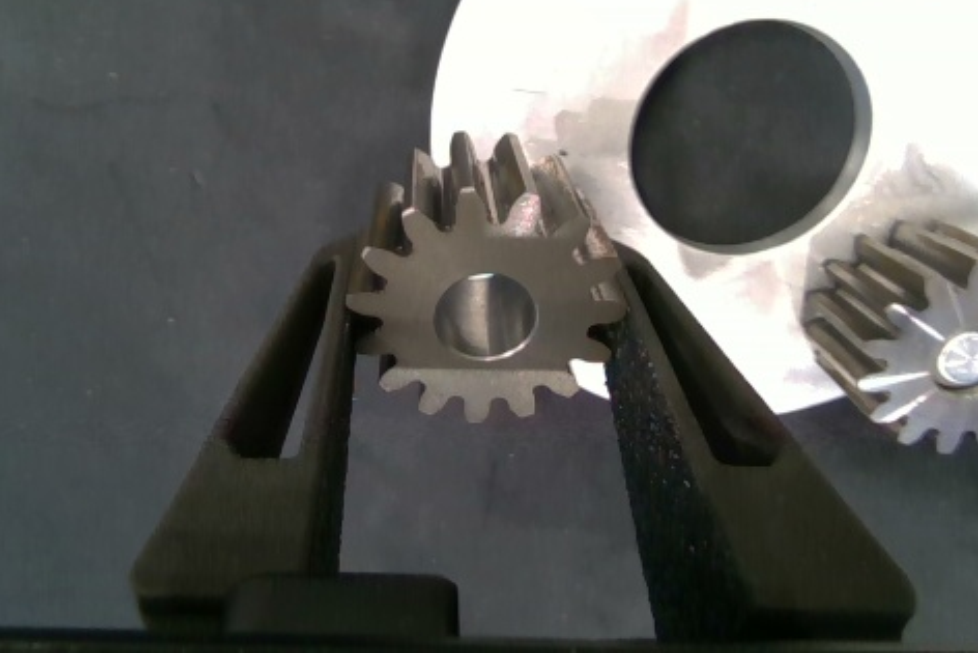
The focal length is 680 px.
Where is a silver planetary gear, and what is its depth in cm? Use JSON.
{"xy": [494, 293], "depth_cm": 10.8}
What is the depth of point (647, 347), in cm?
9.1
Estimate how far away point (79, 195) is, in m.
0.169
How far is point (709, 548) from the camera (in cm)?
7.1
